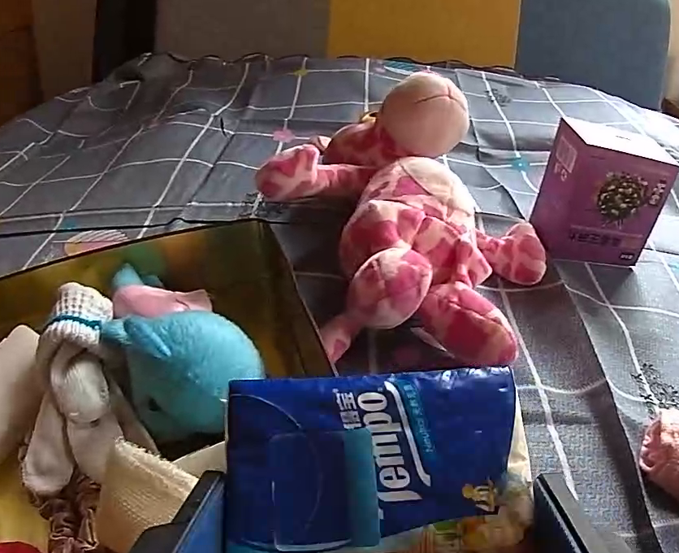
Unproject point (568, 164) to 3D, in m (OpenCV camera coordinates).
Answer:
(0.187, -0.098, 0.378)

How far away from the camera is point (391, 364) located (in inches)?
11.85

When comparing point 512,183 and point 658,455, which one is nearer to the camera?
point 658,455

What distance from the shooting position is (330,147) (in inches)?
17.31

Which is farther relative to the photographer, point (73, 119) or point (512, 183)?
point (73, 119)

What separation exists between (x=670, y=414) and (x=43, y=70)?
5.210ft

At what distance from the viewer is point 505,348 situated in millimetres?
271

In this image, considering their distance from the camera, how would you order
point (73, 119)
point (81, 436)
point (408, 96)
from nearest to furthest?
point (81, 436), point (408, 96), point (73, 119)

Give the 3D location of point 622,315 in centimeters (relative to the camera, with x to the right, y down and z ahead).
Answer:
(23.0, 2.6, 36.1)

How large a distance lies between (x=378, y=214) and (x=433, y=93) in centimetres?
14.5

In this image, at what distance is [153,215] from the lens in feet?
1.472

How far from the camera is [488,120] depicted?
0.692m

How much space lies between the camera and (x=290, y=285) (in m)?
0.278

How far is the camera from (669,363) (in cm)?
31.9

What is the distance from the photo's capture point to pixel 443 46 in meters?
0.907

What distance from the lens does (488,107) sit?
729 mm

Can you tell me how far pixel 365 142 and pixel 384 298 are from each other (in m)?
0.218

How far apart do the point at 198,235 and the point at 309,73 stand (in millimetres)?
529

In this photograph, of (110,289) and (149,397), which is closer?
(149,397)

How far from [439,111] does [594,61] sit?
76.1 cm

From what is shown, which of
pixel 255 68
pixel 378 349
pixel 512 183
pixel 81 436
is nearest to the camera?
pixel 81 436

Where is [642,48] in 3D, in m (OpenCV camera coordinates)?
(0.638, -0.527, 0.866)

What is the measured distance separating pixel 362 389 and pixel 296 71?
754mm
